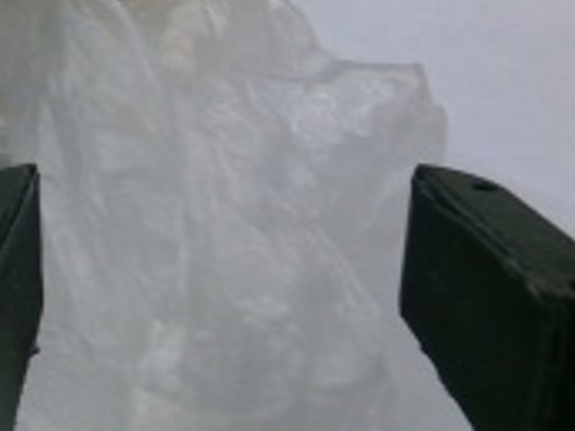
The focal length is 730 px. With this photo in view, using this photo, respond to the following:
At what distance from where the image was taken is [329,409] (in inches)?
8.54

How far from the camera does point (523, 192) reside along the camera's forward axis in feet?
0.926

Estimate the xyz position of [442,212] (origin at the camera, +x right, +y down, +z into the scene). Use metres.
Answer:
(0.019, -0.001, 0.097)

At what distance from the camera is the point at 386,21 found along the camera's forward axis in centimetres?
36.0

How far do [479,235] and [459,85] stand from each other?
248mm

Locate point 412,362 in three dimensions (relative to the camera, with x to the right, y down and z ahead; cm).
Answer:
(3.6, 4.4, 23.1)

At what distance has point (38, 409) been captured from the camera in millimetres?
210

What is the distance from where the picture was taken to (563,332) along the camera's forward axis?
7.7cm

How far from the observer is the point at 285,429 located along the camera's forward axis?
0.211 m

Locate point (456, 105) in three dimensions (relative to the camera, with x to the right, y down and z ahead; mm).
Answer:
(68, -46, 316)

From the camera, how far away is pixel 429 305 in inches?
4.01

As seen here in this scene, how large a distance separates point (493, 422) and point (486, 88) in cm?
25.4

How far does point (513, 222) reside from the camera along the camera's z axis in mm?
92

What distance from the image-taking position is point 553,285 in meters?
0.078
